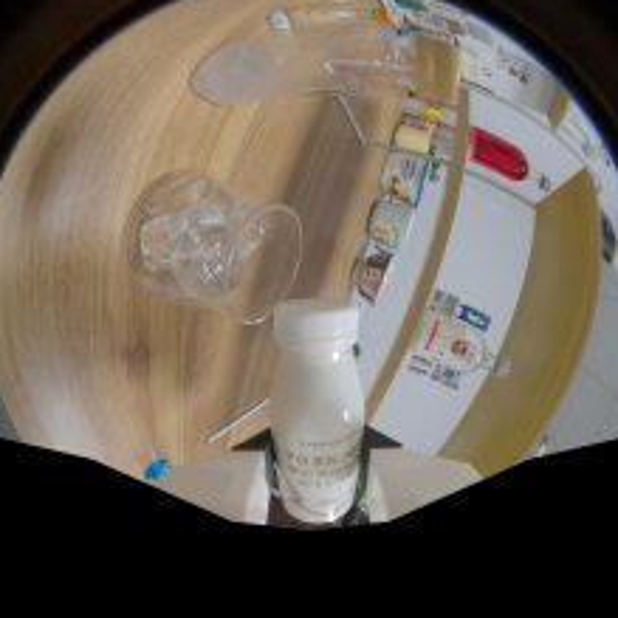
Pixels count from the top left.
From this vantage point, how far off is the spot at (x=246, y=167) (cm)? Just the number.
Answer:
17.1
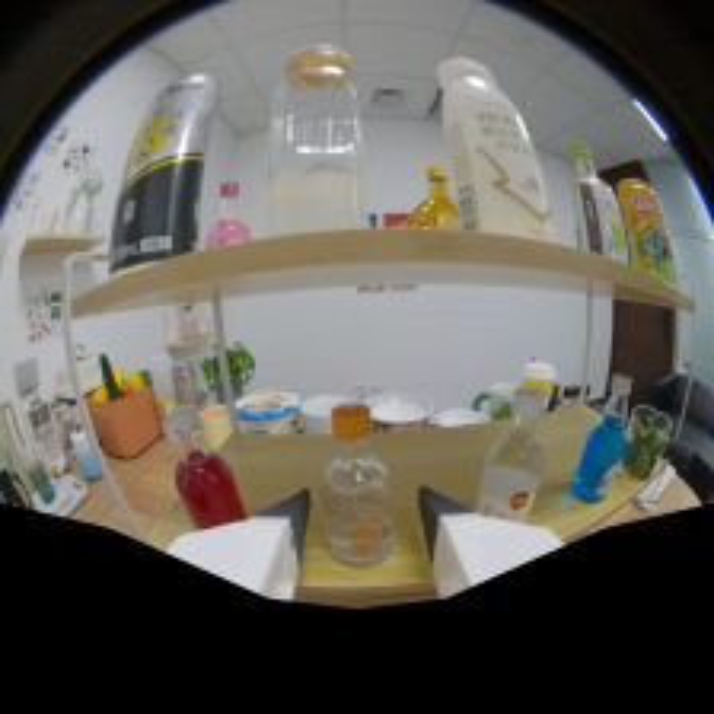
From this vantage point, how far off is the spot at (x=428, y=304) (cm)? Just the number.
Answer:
190.9
